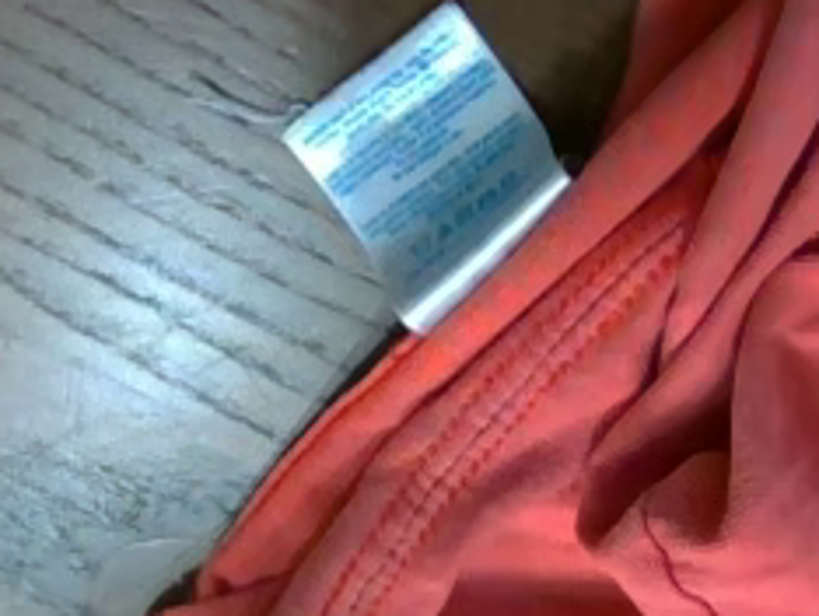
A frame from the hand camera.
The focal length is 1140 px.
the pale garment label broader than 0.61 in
Yes
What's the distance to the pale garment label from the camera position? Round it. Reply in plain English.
The depth at the pale garment label is 7 in.
